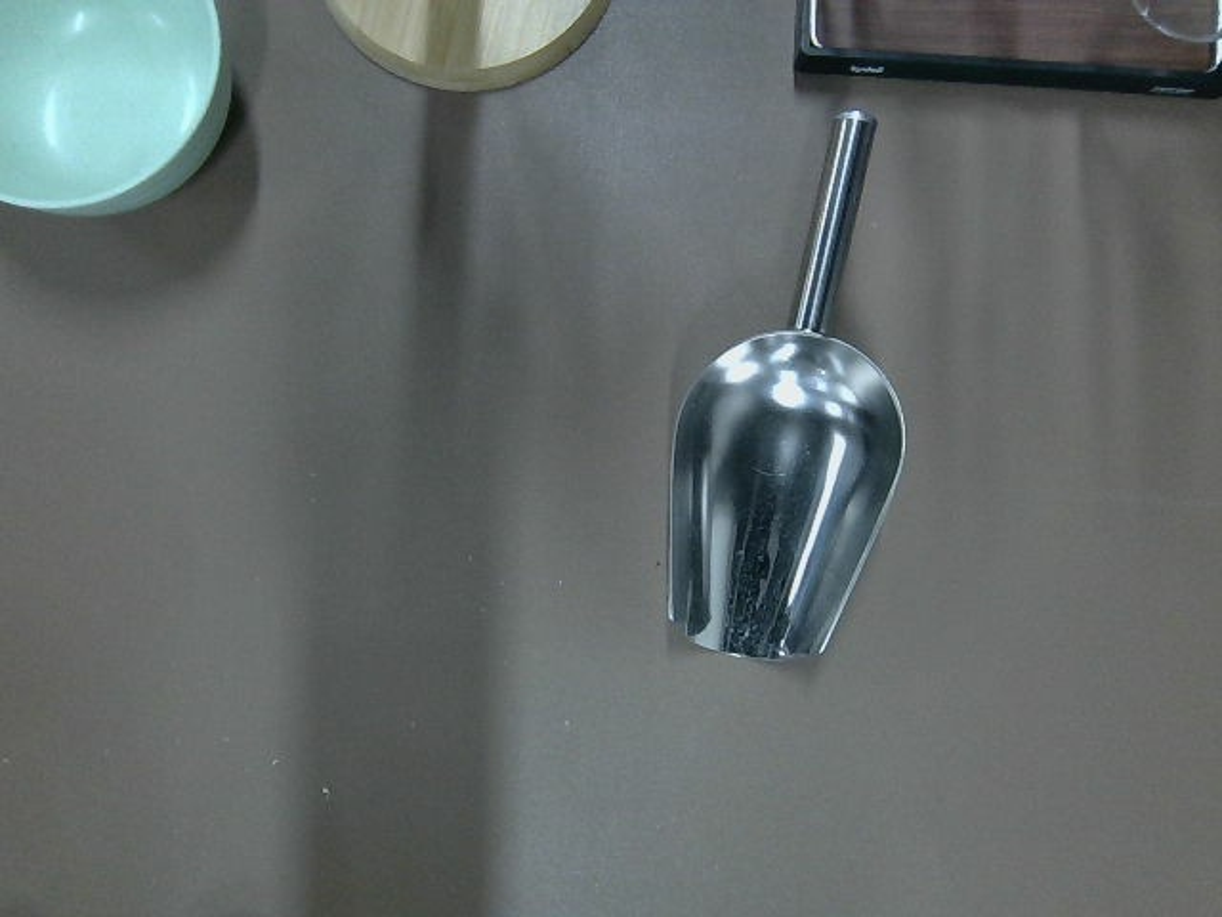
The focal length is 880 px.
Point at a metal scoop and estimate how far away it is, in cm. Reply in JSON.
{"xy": [791, 425], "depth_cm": 37.7}
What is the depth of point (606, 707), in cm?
40.5
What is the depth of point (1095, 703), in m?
0.406
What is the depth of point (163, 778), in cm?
40.2
